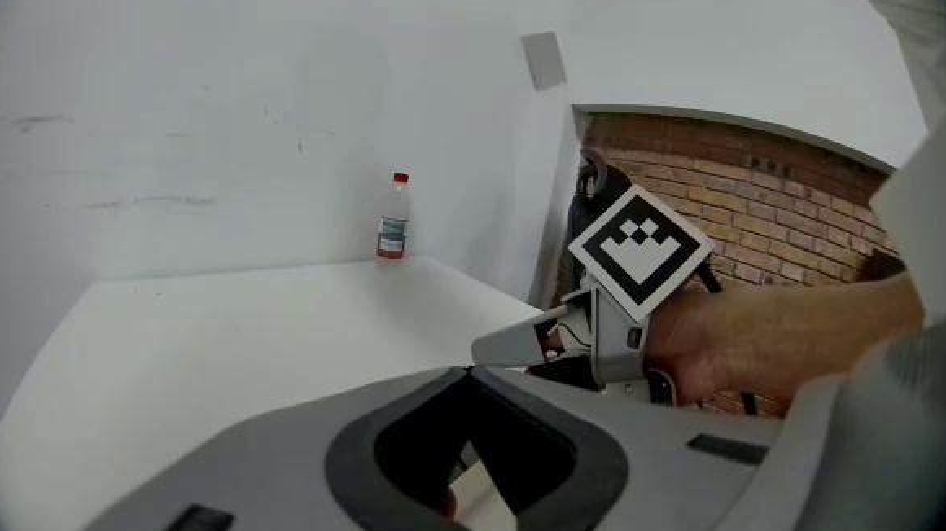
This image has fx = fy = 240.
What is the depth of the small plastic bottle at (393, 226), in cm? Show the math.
Real size: about 20.2 cm
Endpoints: (389, 260), (400, 173)
Apparent size = sqrt((400 - 389)^2 + (260 - 173)^2) = 88 px
Distance = focal length * real size / apparent size = 240 * 20.2 / 88 = 55.1 cm
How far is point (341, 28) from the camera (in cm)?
42.0
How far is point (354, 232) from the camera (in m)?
0.58
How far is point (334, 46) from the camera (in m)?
0.43
